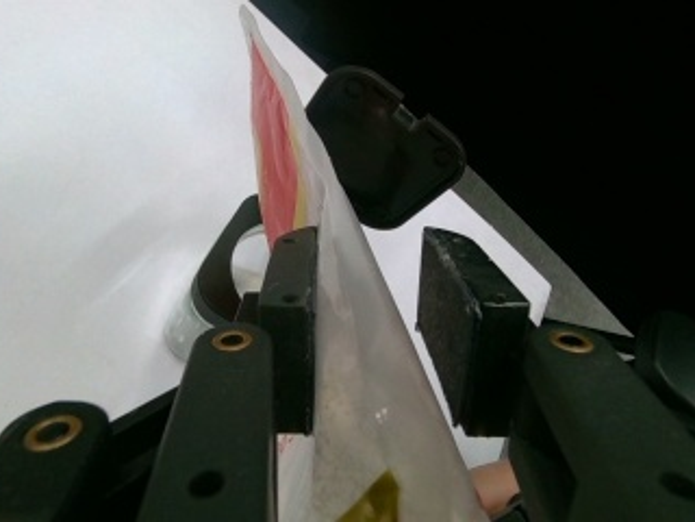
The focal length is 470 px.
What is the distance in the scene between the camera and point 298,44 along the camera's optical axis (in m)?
0.433

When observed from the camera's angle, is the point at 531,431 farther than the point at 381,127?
No

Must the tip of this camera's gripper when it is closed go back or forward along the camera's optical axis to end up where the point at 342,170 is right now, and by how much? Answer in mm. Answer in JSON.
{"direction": "forward", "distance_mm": 114}

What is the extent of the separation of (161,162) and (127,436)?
27.5cm

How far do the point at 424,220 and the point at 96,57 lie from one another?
0.277m

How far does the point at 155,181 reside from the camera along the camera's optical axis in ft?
0.984

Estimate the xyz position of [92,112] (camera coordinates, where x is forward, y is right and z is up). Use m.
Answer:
(0.297, -0.166, 0.097)

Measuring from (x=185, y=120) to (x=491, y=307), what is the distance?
307 mm

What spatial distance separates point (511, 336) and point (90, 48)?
1.144ft

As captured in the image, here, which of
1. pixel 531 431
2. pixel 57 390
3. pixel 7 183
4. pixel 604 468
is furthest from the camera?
pixel 7 183

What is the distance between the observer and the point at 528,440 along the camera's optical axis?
0.249 ft

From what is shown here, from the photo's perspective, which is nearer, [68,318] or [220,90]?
[68,318]

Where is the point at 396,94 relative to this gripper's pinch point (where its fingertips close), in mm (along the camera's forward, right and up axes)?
(79, 15, 69)

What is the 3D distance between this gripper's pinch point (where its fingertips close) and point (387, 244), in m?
0.267

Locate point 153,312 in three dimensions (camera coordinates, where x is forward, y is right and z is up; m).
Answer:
(0.267, -0.112, -0.029)

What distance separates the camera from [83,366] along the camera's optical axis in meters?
0.238

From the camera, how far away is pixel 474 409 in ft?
0.277

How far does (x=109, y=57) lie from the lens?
1.045 ft

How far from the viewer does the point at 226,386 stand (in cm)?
6.3

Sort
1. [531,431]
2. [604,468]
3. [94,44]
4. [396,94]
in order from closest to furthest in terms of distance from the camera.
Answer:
[604,468] < [531,431] < [396,94] < [94,44]

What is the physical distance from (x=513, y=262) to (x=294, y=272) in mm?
393

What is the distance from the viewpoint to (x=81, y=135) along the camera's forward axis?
287 millimetres

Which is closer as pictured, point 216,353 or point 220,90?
point 216,353

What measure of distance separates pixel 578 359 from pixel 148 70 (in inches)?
13.72

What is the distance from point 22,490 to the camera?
0.156ft

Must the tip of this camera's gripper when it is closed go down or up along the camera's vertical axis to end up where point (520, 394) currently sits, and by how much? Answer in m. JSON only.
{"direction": "down", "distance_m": 0.020}

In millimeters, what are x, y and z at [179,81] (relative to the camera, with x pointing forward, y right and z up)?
(341, -124, 132)
